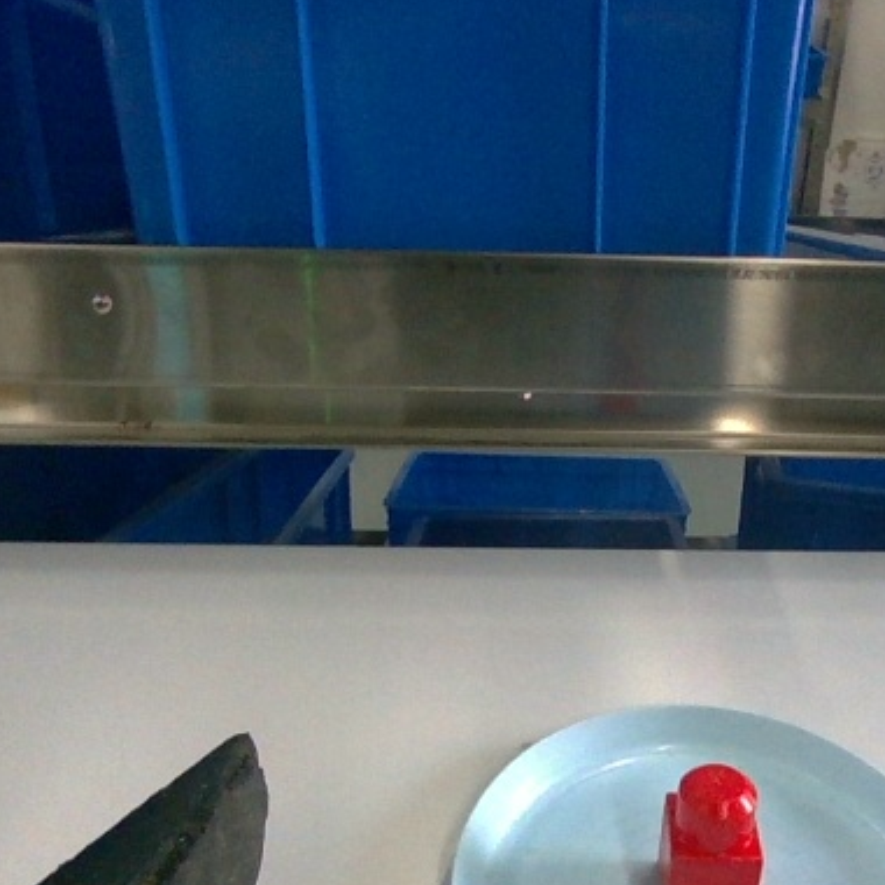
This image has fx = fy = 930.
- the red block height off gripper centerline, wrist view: down by 164 millimetres
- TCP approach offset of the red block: 144 millimetres
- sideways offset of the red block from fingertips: right by 37 millimetres
